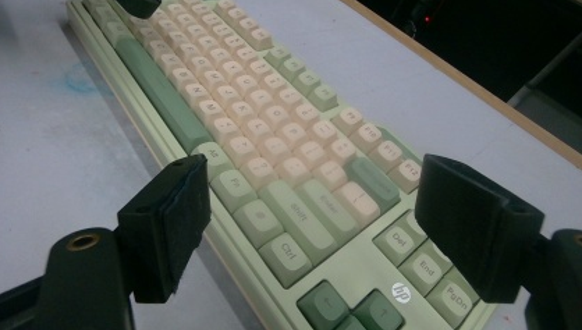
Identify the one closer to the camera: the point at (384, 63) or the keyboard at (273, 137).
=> The keyboard at (273, 137) is closest.
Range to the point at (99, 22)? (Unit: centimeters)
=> 23.5 centimeters.
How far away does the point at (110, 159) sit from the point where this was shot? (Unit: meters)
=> It's about 0.186 meters away.
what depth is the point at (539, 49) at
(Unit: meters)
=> Estimated at 1.294 meters.
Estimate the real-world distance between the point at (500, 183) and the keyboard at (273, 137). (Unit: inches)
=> Around 9.0 inches.
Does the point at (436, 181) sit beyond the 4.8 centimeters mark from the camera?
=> yes
